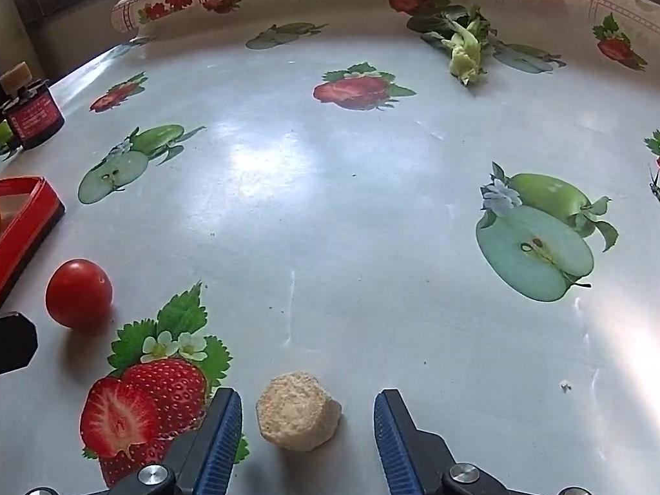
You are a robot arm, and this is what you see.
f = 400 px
(1) Which side edge of the frame is the printed strawberry near 147,401 farthest from: left or right?
Solution: Right.
(2) With zero at the image's left edge, would a horizontal ruler reading at the printed strawberry near 147,401 exceed one at the beige chunk?
Solution: No.
